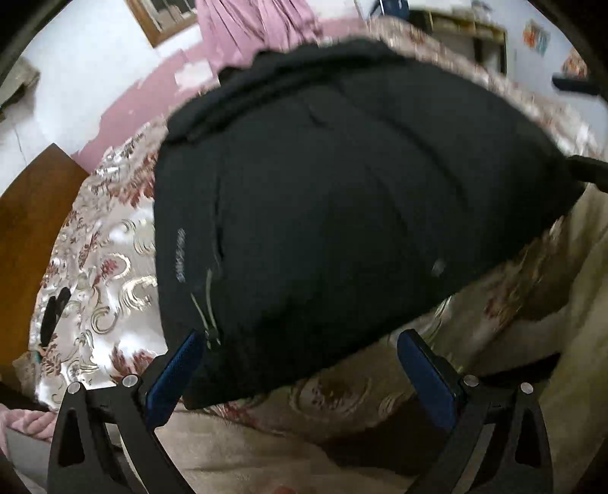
the point at (116, 350) depth (m)	0.17
range to the point at (500, 292) (m)	0.19
larger camera distance the point at (338, 142) or the point at (370, 229)	point at (338, 142)
